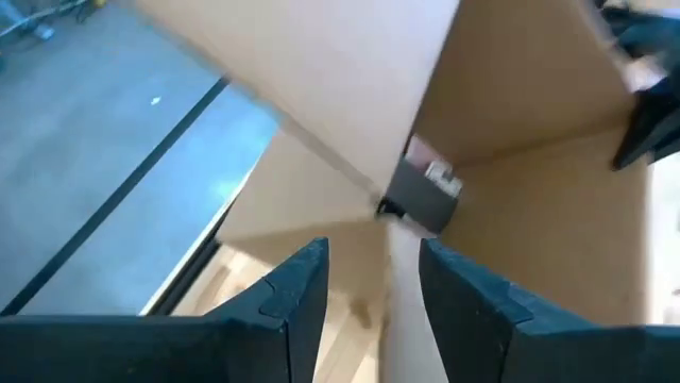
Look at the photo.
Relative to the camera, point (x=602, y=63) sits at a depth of 317 mm.
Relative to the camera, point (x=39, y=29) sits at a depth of 2345 mm.
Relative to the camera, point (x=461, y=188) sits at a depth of 526 mm.
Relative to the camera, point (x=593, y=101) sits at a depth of 352 mm.
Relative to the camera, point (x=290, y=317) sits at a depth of 60 mm.
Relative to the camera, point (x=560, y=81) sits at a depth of 348 mm.
